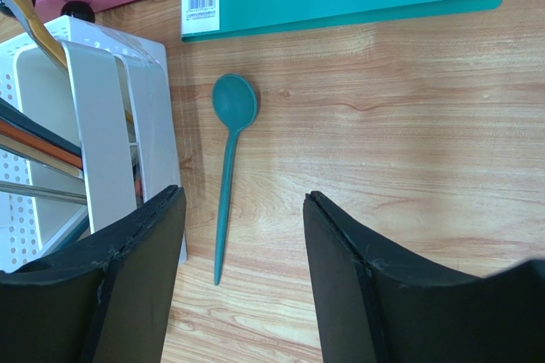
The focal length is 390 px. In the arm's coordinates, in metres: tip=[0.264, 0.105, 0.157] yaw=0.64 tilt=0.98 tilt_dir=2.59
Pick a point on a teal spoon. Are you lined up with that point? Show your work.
Teal spoon: pixel (234, 98)
Going straight down, the gripper lands at: (345, 171)
Offset right in the picture ~ -0.083 m
Offset up in the picture ~ 0.057 m
Picture right, in the arm's axes = (cos(yaw), sin(yaw)) = (cos(0.64), sin(0.64)) = (0.802, 0.597)
Picture up, in the arm's axes = (-sin(yaw), cos(yaw)) = (-0.597, 0.802)
Move = offset right * picture right + offset up * picture up = -0.083 * (0.802, 0.597) + 0.057 * (-0.597, 0.802) = (-0.101, -0.004) m
New position = tip + move = (0.264, 0.105) + (-0.101, -0.004) = (0.163, 0.101) m
Distance to move = sqrt((-0.101)**2 + (-0.004)**2) = 0.101 m
Lined up (within 0.02 m)? 0.101 >= 0.02, so no
